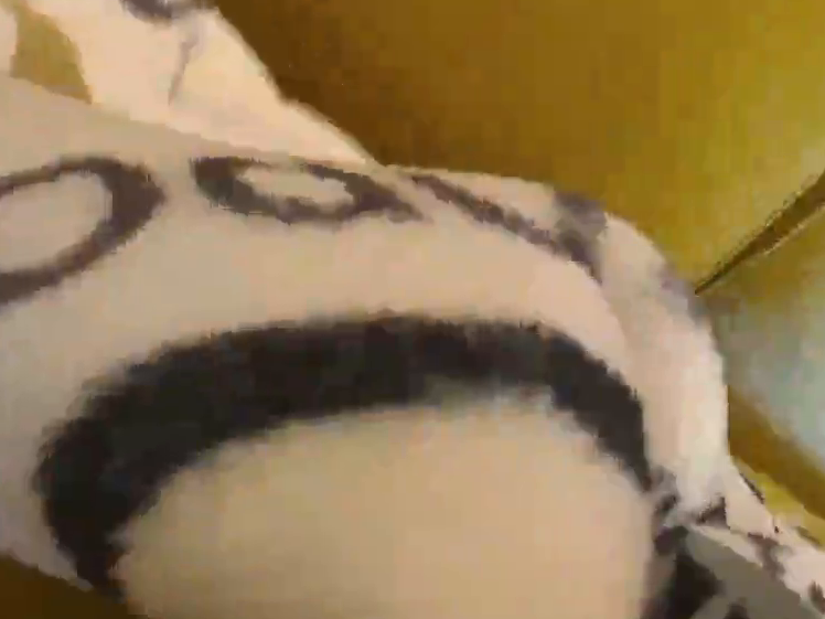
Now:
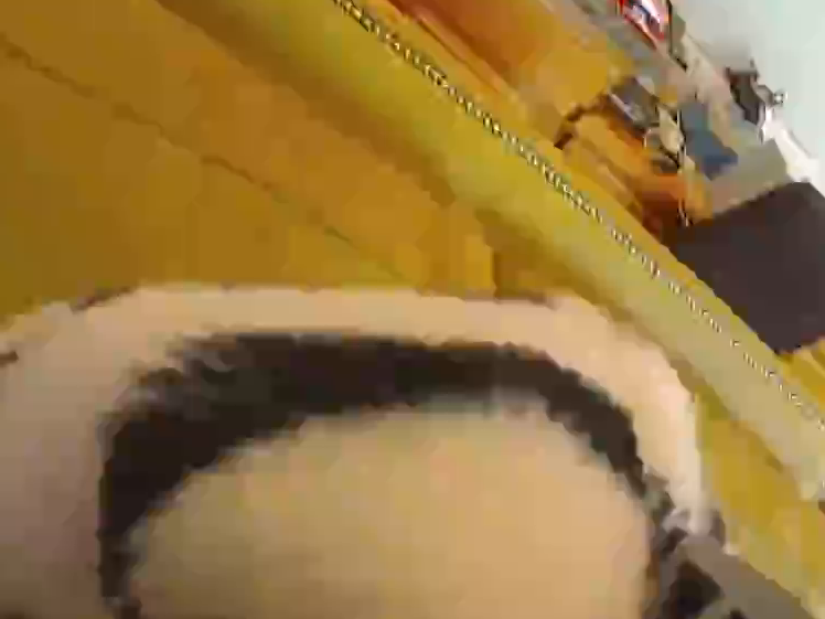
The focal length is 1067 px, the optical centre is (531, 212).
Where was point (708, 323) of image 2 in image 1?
out of view
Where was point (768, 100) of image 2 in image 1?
out of view
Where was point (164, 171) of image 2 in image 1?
out of view
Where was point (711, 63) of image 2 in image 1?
out of view
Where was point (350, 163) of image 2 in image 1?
out of view
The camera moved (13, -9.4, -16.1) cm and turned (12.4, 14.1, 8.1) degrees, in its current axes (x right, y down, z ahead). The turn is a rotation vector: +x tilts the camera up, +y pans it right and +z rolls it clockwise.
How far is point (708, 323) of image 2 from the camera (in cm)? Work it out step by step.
Same point in image 1: out of view, so can't triangulate
Depth ≈ 117.1 cm
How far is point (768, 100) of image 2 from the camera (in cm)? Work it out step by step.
Same point in image 1: out of view, so can't triangulate
Depth ≈ 268.5 cm
